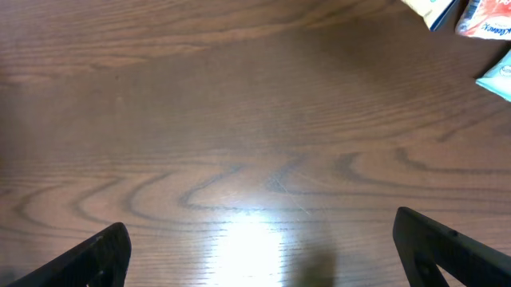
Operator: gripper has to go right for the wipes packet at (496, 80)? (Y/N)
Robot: Y
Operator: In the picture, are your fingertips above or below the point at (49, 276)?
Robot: The fingertips appear above the point at (49, 276) in the picture.
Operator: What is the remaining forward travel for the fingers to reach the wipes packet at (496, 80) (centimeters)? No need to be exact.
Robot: The wipes packet at (496, 80) is 23 cm ahead.
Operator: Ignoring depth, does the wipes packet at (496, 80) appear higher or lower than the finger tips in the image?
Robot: The wipes packet at (496, 80) is higher in the image.
